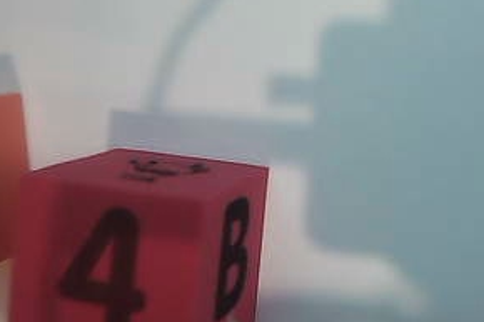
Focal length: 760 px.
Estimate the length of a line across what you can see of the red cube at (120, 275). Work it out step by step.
Real size ~ 6.8 cm
Opposite edges: (10, 263), (258, 290)
Size in pixels = sqrt((258 - 10)**2 + (290 - 263)**2) = 249 px
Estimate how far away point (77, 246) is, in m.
0.185
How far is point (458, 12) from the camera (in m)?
0.212
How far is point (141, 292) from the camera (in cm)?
18.1
